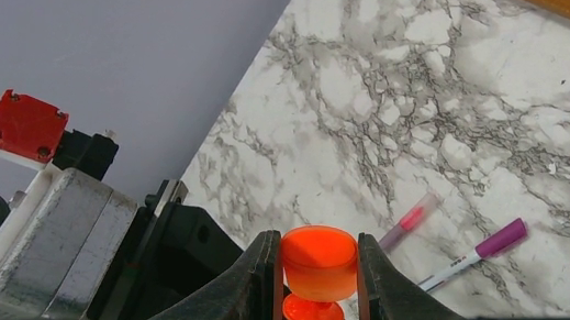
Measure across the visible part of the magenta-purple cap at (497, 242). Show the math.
Real span: about 4.1 cm
Endpoints: (479, 255), (524, 225)
Apparent span = sqrt((524 - 479)^2 + (255 - 225)^2) = 54 px
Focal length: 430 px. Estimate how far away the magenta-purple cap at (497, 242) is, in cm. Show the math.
Distance = focal length * real span / apparent span = 430 * 4.1 / 54 = 32.6 cm
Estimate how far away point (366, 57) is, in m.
0.491
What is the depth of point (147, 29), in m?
0.590
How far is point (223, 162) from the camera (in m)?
0.626
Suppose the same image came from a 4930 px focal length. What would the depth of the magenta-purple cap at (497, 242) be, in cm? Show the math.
Distance = focal length * real span / apparent span = 4930 * 4.1 / 54 = 374.3 cm
